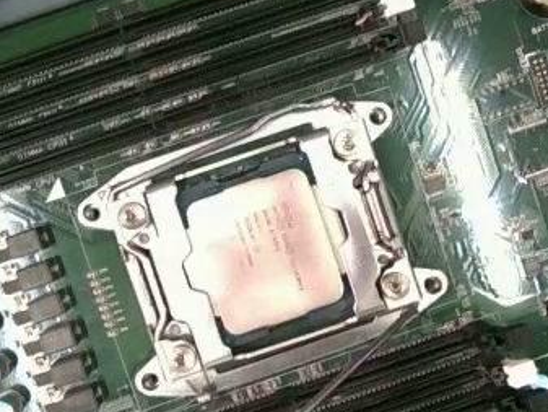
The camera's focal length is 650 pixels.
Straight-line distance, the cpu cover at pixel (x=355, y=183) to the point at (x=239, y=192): 4 cm.
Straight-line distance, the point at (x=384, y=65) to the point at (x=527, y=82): 5 cm.
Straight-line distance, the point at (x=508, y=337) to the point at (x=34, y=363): 14 cm.
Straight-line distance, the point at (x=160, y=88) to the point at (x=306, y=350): 9 cm.
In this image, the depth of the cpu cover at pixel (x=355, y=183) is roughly 20 cm.
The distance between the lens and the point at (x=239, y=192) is 19 cm.
